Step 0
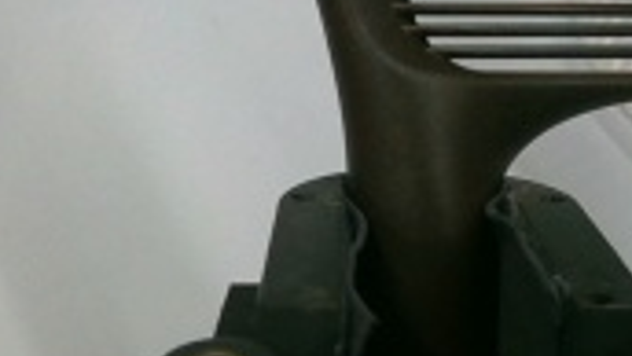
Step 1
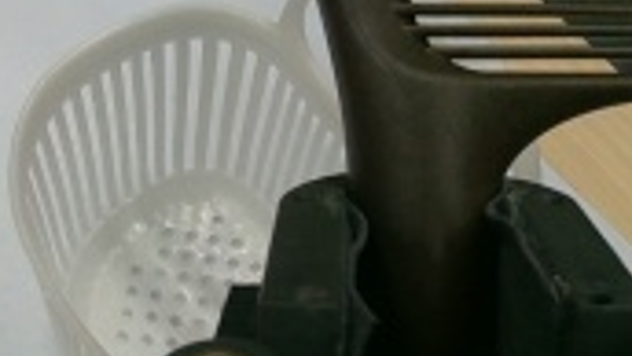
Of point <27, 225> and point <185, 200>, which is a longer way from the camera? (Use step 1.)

It would be point <185, 200>.

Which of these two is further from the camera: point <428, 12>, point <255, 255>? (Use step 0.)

Looks like point <255, 255>.

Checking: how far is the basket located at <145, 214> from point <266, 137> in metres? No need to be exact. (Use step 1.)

Roughly 0.05 meters in a straight line.

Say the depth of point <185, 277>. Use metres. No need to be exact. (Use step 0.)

Roughly 0.23 meters.

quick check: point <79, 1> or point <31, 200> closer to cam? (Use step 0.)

point <31, 200>

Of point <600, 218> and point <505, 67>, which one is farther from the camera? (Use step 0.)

Probably point <600, 218>.

